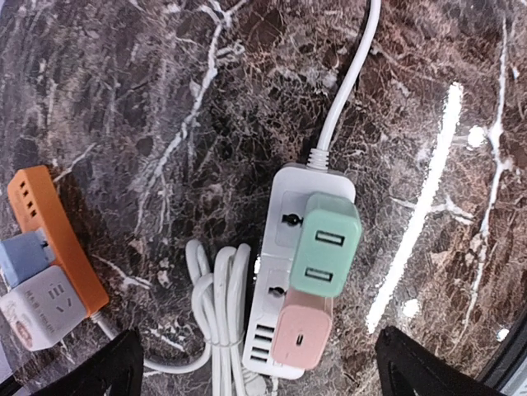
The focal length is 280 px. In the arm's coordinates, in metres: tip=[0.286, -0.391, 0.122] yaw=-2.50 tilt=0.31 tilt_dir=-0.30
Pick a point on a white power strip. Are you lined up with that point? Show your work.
White power strip: at (295, 181)
Going straight down, the gripper lands at: (286, 264)
Error right in the picture ≈ 0.005 m
Error up in the picture ≈ 0.051 m
Picture right, in the arm's axes = (cos(yaw), sin(yaw)) = (cos(-2.50), sin(-2.50)) = (-0.801, -0.598)
Picture up, in the arm's axes = (-sin(yaw), cos(yaw)) = (0.598, -0.801)
Move = error right · picture right + error up · picture up = 0.005 · (-0.801, -0.598) + 0.051 · (0.598, -0.801) = (0.026, -0.044) m
Target = tip + move = (0.286, -0.391) + (0.026, -0.044) = (0.312, -0.435) m
Length of the move = √(0.026² + (-0.044)²) = 0.051 m
Lined up (within 0.02 m)? 0.051 ≥ 0.02, so no
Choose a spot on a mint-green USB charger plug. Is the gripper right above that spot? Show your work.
Mint-green USB charger plug: at (332, 228)
Going straight down, the gripper lands at: (286, 264)
Error right in the picture ≈ 0.023 m
Error up in the picture ≈ 0.036 m
Picture right, in the arm's axes = (cos(yaw), sin(yaw)) = (cos(-2.50), sin(-2.50)) = (-0.801, -0.598)
Picture up, in the arm's axes = (-sin(yaw), cos(yaw)) = (0.598, -0.801)
Move = error right · picture right + error up · picture up = 0.023 · (-0.801, -0.598) + 0.036 · (0.598, -0.801) = (0.003, -0.043) m
Target = tip + move = (0.286, -0.391) + (0.003, -0.043) = (0.289, -0.434) m
Length of the move = √(0.003² + (-0.043)²) = 0.043 m
Lined up (within 0.02 m)? 0.043 ≥ 0.02, so no
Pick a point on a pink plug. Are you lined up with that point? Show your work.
Pink plug: at (302, 330)
Going straight down, the gripper lands at: (286, 264)
Error right in the picture ≈ 0.013 m
Error up in the picture ≈ -0.018 m
Picture right, in the arm's axes = (cos(yaw), sin(yaw)) = (cos(-2.50), sin(-2.50)) = (-0.801, -0.598)
Picture up, in the arm's axes = (-sin(yaw), cos(yaw)) = (0.598, -0.801)
Move = error right · picture right + error up · picture up = 0.013 · (-0.801, -0.598) + (-0.018) · (0.598, -0.801) = (-0.021, 0.007) m
Target = tip + move = (0.286, -0.391) + (-0.021, 0.007) = (0.265, -0.384) m
Length of the move = √((-0.021)² + 0.007²) = 0.022 m
Lined up (within 0.02 m)? 0.022 ≥ 0.02, so no
